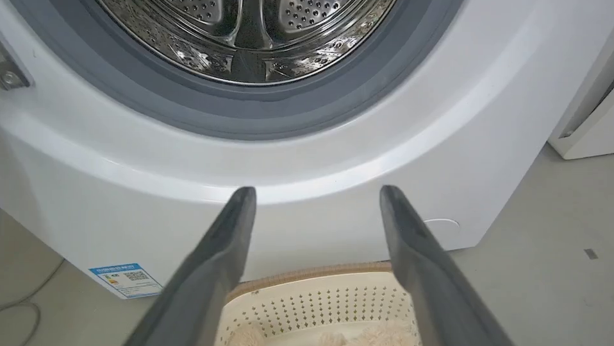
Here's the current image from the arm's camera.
The camera is separated from point 113,345 by 50.7 cm.
In camera coordinates, point 140,73 has a depth of 29.2 cm.
The range from the camera to point 133,224 is 37.5 cm.
Of point 164,241 and point 2,167, the one farther from the camera is point 164,241.
Point 126,250 is at a depth of 41.5 cm.
